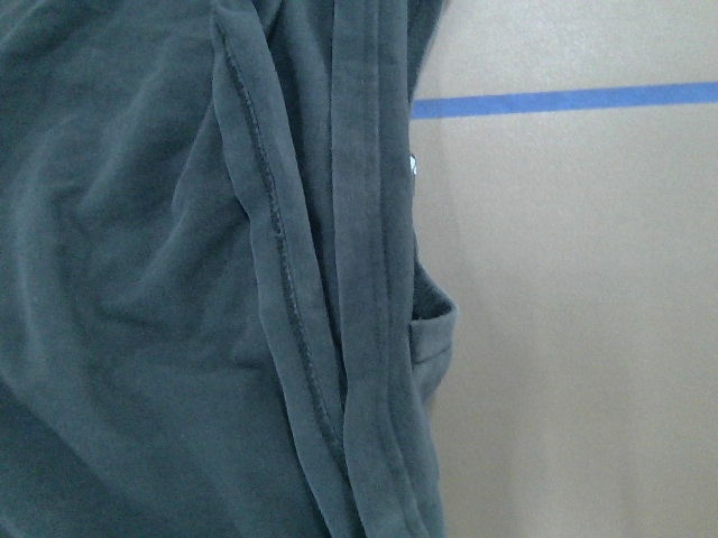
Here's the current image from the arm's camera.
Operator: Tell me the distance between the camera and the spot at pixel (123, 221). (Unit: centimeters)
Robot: 24.7
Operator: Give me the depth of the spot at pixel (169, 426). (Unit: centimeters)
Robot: 22.5
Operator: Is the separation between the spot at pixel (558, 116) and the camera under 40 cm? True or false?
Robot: true
